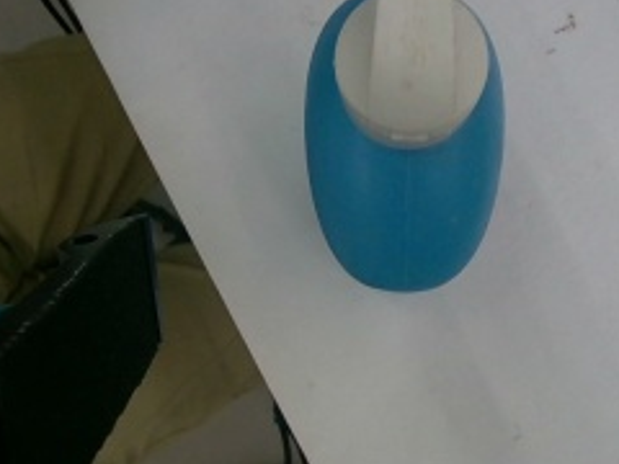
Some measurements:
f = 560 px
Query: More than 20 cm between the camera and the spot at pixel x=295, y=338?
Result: Yep
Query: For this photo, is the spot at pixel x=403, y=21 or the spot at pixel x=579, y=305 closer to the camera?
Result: Pretty sure it's the spot at pixel x=403, y=21.
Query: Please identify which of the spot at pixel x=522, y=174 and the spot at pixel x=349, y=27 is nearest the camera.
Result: The spot at pixel x=349, y=27.
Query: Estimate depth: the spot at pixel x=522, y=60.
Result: Approximately 30.0 cm.
